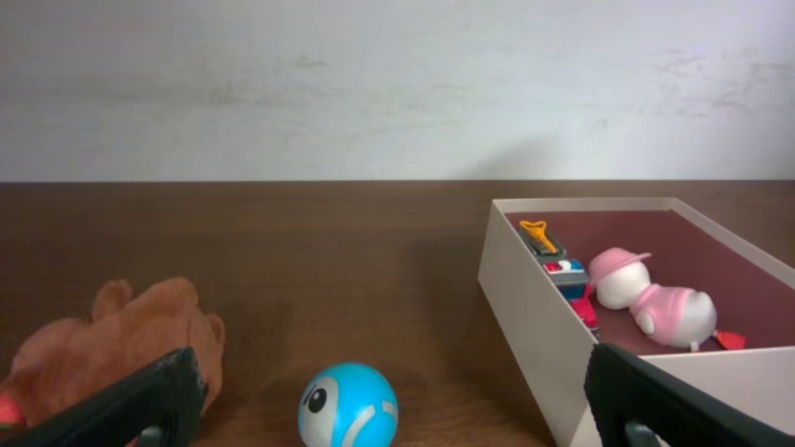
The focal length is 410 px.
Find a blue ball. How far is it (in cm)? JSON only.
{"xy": [349, 401], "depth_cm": 22.0}
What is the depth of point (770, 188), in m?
0.693
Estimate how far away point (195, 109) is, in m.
0.539
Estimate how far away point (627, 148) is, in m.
0.655
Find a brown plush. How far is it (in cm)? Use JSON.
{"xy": [81, 354], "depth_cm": 22.2}
